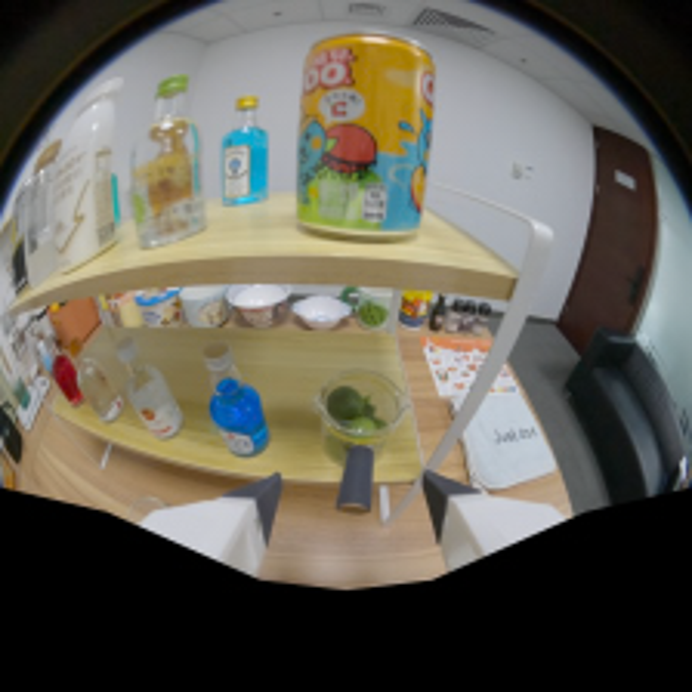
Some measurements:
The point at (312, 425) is 15.9 centimeters above the tabletop.
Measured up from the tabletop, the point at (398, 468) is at 15.9 centimeters.
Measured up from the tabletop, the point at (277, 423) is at 15.8 centimeters.
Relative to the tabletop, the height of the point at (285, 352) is 15.8 centimeters.
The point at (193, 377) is 15.8 centimeters above the tabletop.
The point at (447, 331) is 0.0 centimeters above the tabletop.
